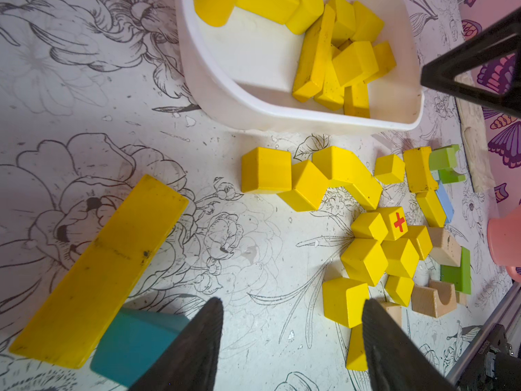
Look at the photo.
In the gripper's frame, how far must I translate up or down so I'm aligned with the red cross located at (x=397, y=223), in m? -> 0.07 m down
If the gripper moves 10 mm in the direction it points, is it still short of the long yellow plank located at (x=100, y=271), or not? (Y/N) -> Y
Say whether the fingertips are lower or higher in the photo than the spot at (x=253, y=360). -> higher
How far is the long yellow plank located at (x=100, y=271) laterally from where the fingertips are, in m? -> 0.10 m left
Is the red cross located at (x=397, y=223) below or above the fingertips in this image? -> above
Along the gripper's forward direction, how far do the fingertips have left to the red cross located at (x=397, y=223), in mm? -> approximately 146 mm
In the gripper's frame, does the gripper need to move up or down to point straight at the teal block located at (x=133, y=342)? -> down
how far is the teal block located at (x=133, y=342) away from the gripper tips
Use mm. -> approximately 96 mm
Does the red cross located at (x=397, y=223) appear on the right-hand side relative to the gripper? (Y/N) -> Y
